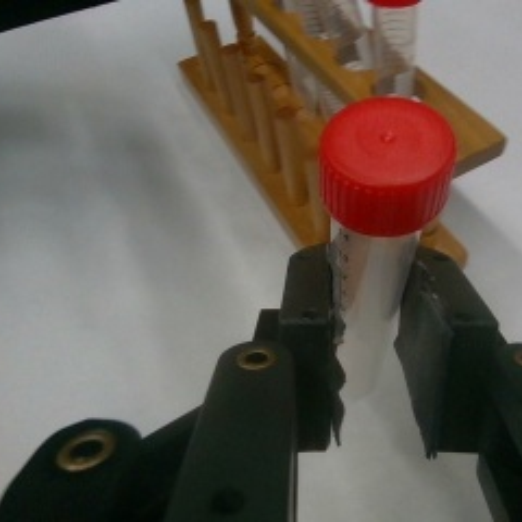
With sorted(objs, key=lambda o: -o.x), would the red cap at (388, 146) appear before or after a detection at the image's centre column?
before

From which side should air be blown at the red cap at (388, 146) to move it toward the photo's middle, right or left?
right

